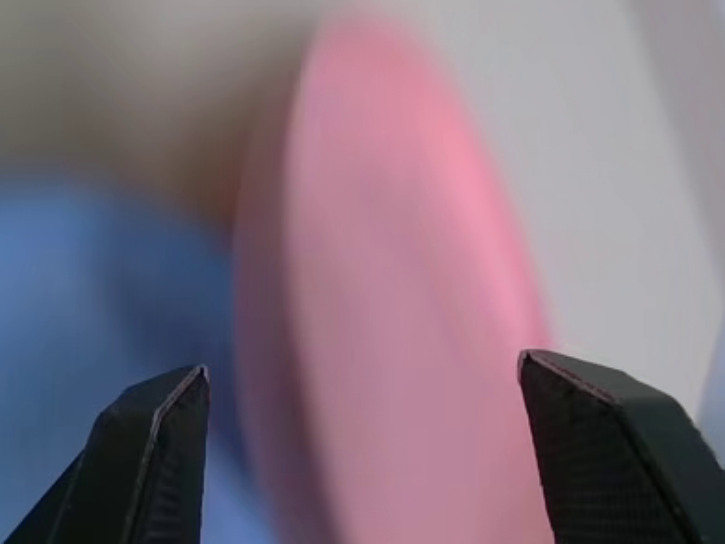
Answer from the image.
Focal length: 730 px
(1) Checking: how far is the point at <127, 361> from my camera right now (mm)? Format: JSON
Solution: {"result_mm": 144}
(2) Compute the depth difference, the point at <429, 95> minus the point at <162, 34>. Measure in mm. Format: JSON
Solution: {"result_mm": 54}
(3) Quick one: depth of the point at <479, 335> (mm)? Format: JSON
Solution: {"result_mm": 254}
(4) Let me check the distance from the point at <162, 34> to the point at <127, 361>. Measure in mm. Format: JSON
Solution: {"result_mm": 89}
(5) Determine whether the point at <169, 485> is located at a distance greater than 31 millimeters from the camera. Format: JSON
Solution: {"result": true}
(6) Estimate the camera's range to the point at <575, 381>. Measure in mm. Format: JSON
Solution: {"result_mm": 88}
